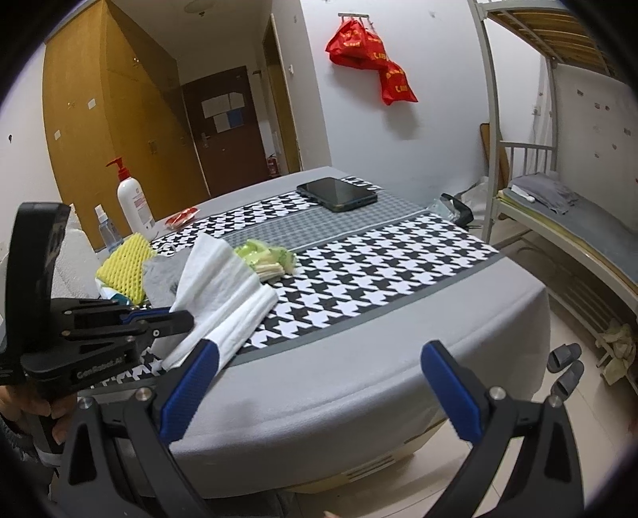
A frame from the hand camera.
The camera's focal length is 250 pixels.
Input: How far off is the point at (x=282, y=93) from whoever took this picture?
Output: Close to 219.0 centimetres.
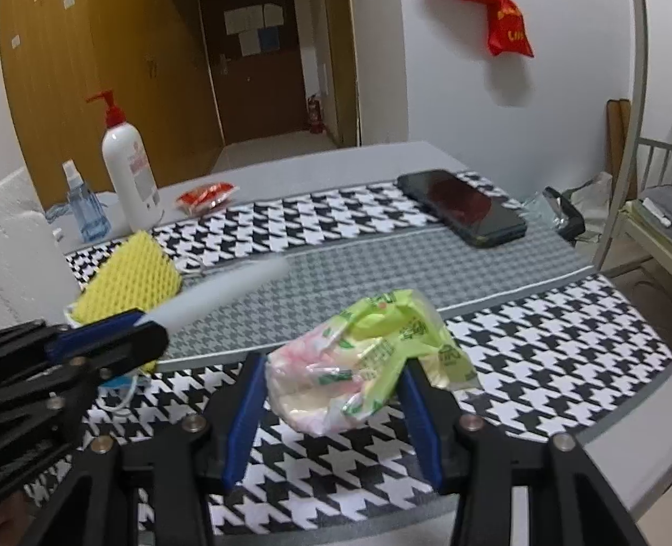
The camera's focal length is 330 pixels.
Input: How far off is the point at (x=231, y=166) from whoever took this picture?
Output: Close to 290.9 centimetres.
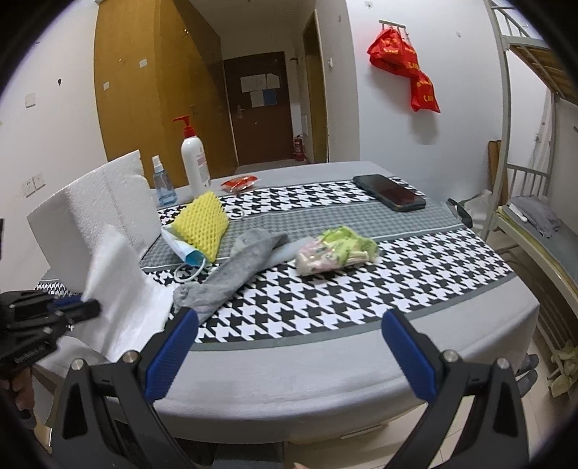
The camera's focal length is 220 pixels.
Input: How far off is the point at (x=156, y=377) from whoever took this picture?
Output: Close to 6.1 centimetres.
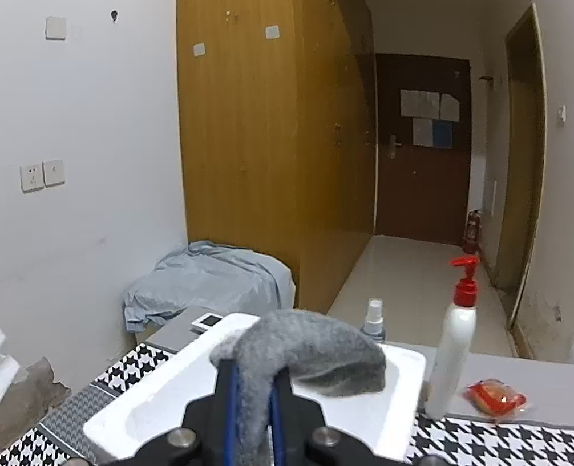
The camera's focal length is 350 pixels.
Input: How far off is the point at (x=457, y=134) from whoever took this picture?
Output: Close to 335.2 centimetres.
